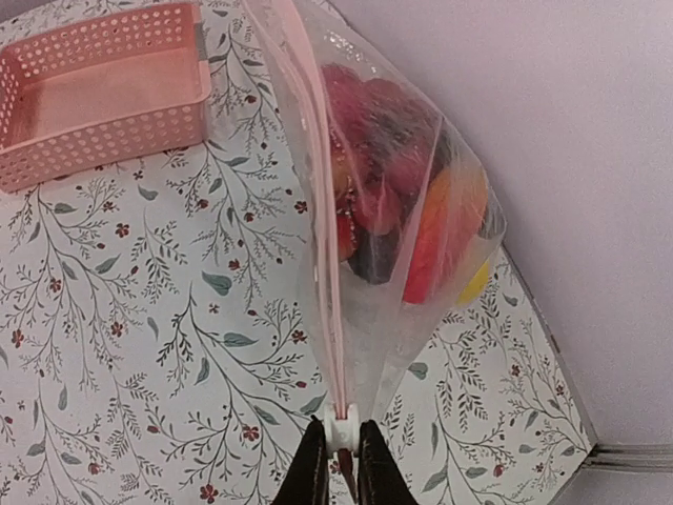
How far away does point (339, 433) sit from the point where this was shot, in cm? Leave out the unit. 8.4
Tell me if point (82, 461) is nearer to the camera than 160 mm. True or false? False.
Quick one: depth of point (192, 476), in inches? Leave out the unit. 10.6
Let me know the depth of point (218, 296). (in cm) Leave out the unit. 33.7
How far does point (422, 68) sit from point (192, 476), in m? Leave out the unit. 0.577
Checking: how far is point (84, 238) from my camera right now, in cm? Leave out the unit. 31.7
